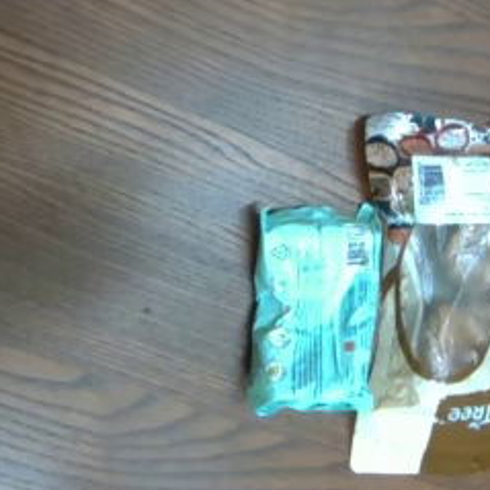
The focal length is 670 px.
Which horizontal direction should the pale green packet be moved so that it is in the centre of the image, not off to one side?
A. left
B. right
A
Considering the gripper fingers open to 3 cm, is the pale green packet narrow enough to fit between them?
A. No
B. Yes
A
